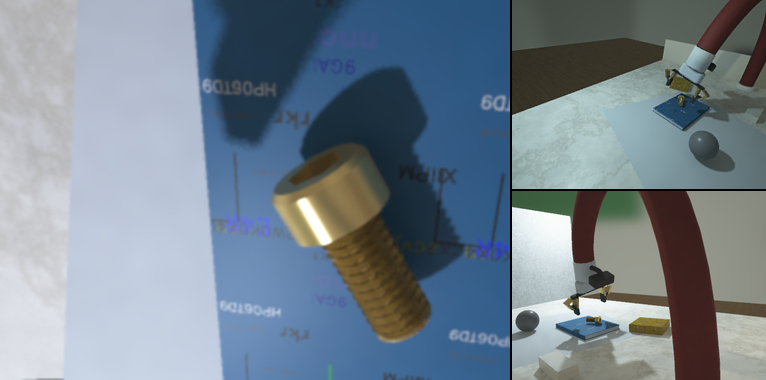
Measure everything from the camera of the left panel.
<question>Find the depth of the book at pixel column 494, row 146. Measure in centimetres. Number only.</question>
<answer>12.8</answer>
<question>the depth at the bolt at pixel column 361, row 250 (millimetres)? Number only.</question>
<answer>128</answer>
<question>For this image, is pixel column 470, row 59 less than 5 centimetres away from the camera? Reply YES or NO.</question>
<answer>NO.</answer>
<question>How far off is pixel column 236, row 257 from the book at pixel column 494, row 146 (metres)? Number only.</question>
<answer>0.075</answer>
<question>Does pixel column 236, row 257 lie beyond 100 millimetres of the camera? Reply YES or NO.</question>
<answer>YES.</answer>
